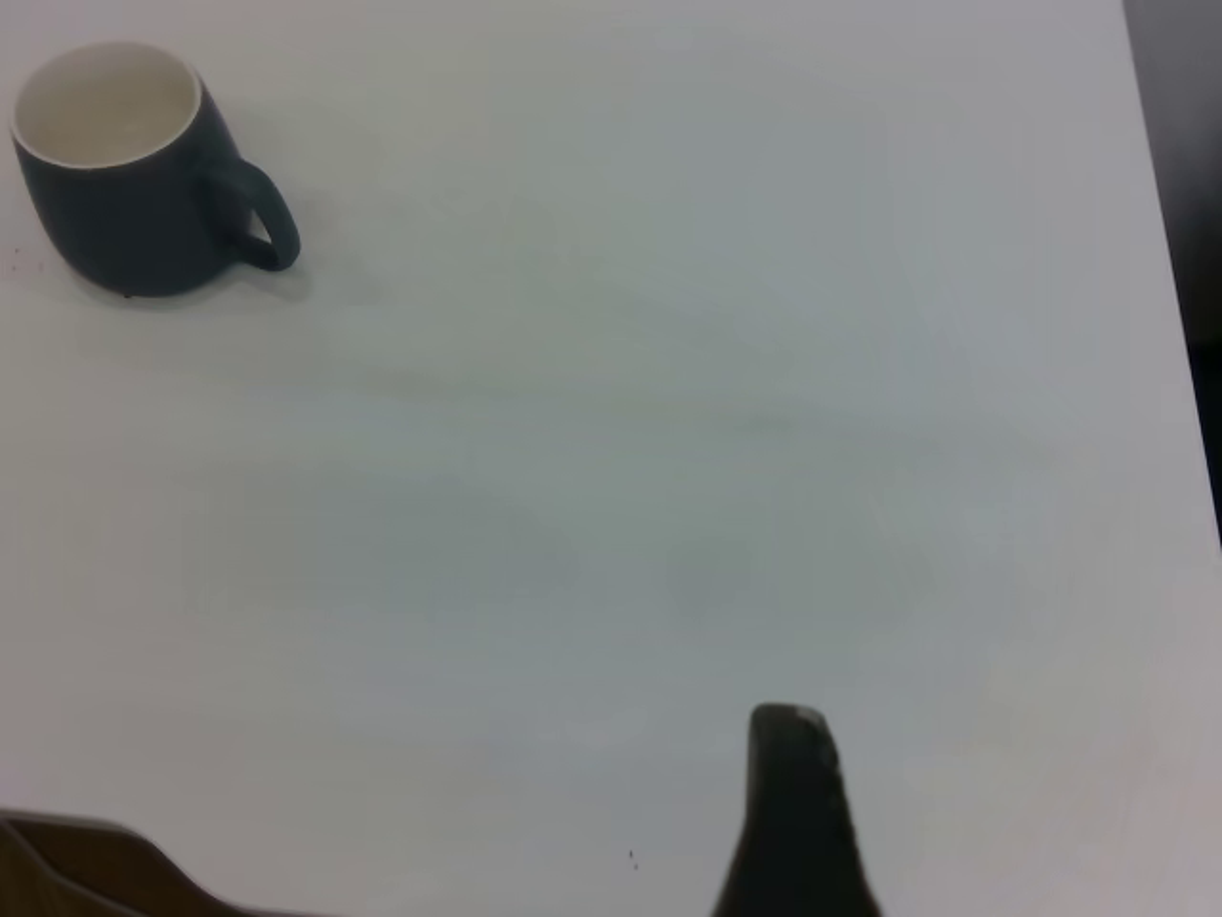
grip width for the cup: 97 mm.
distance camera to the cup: 502 mm.
